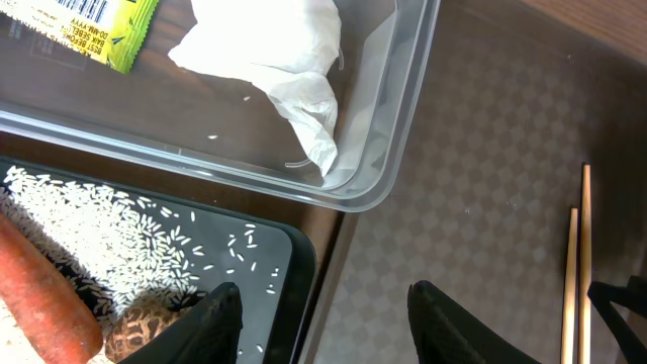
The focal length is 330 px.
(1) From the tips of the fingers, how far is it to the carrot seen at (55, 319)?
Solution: The carrot seen at (55, 319) is 17.3 cm away.
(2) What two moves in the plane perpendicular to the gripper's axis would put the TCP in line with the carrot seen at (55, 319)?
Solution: You'd move 14.7 cm left and 7.3 cm down.
